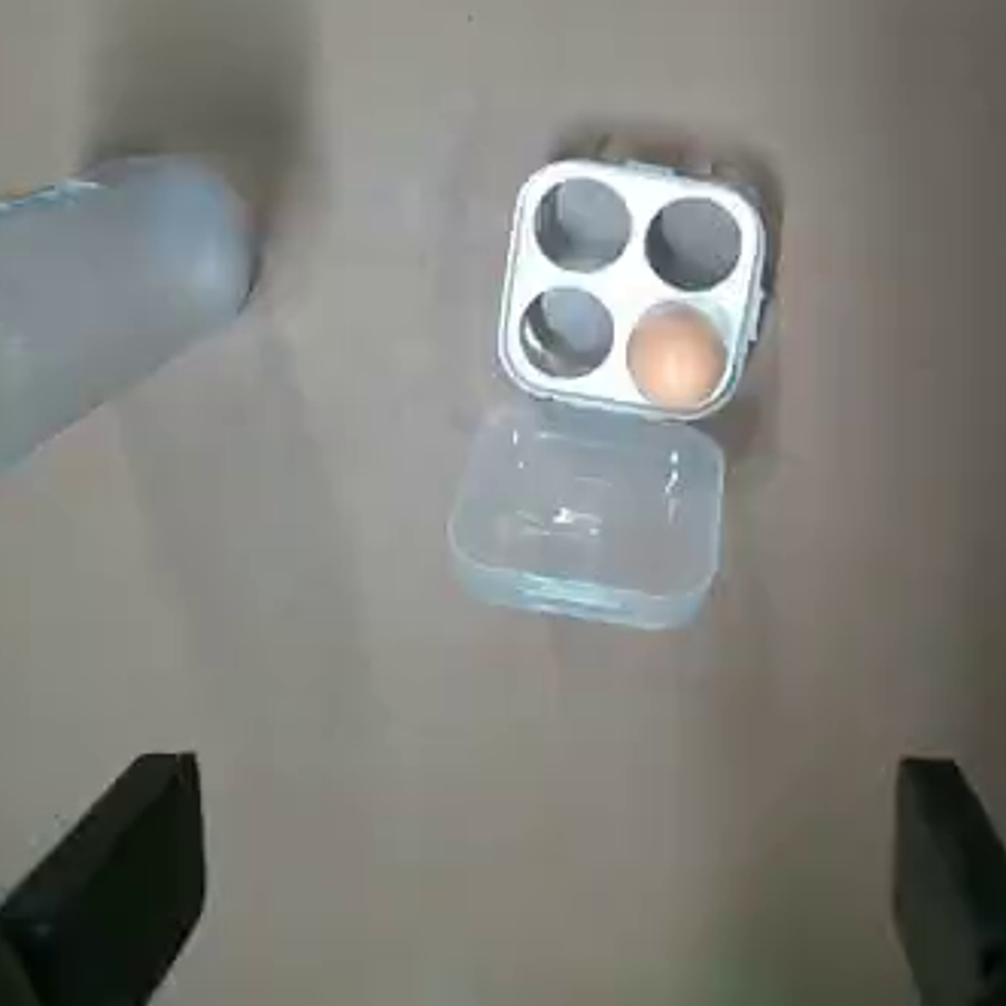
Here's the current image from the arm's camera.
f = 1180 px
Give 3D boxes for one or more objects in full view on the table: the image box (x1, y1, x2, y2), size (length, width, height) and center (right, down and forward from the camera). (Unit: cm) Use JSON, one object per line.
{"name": "white egg carton", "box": [498, 158, 766, 419], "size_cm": [10.7, 10.3, 3.3], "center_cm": [5.6, -9.4, 50.1]}

